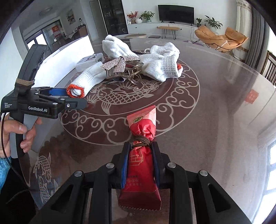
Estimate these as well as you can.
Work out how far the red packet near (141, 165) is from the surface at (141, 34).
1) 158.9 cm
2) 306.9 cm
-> 2)
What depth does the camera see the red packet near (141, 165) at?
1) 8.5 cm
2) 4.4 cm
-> 1)
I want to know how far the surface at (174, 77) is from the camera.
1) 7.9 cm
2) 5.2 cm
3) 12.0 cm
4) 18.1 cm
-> 4)
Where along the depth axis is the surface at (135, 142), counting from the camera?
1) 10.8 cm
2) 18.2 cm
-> 1)
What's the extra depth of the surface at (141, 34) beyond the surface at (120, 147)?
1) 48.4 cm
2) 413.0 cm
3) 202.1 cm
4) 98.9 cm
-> 3)
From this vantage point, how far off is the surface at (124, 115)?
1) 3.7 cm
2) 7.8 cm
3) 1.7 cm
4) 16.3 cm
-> 4)
